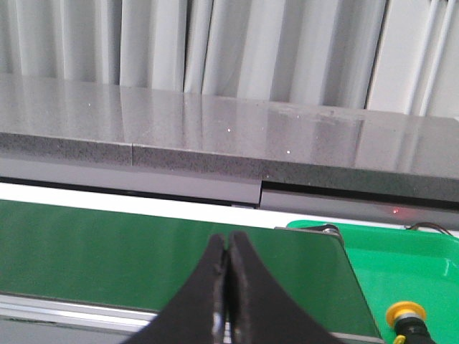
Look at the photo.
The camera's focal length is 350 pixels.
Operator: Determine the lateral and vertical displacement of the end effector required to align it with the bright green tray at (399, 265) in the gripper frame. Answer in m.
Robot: right 0.229 m, then down 0.229 m
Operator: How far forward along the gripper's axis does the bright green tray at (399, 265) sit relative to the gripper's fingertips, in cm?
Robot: approximately 30.9 cm
